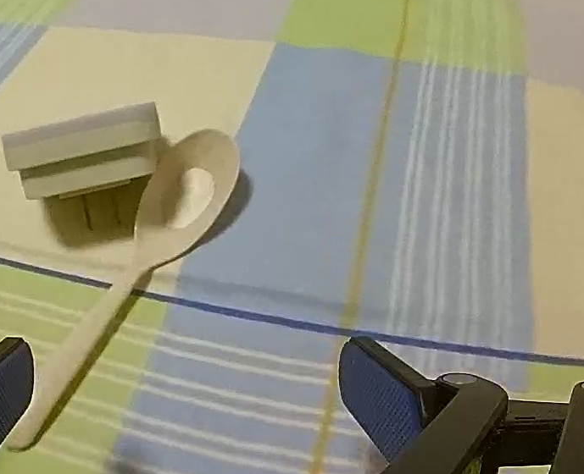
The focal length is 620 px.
### Distance from camera: which is greater, the checked cloth at pixel (352, 135) or the white spoon at pixel (136, 257)?
[a] the checked cloth
[b] the white spoon
a

### Determine whether the small white box at pixel (89, 160) is located at a distance greater than 0.09 m from the camera.
[a] Yes
[b] No
a

### Which is further into the scene, the spot at (571, 104) or the spot at (252, 436)?
[a] the spot at (571, 104)
[b] the spot at (252, 436)
a

### How far back from the lens is the spot at (486, 116)?
[a] 0.067 m
[b] 0.146 m
[c] 0.697 m
[d] 0.319 m
d

### Report the depth value at the spot at (382, 169).
[a] 0.147 m
[b] 0.293 m
b

